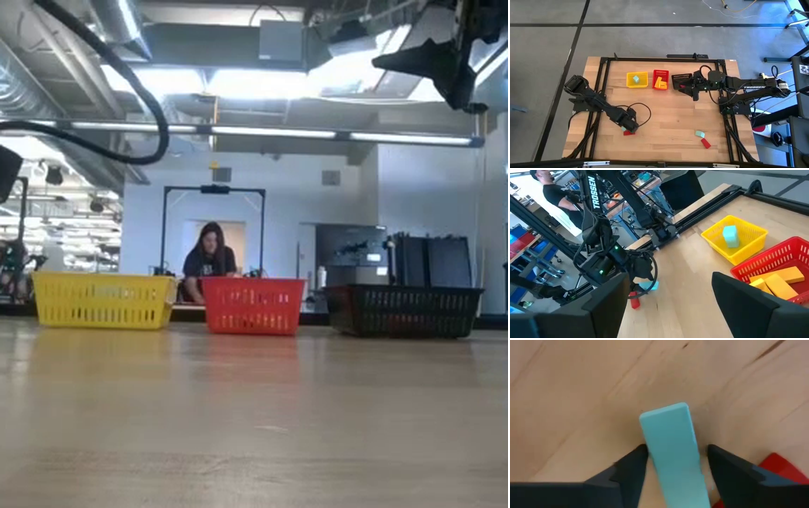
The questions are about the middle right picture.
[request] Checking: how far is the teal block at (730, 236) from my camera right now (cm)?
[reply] Somewhere near 42.0 cm.
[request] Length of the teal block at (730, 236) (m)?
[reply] 0.067 m.
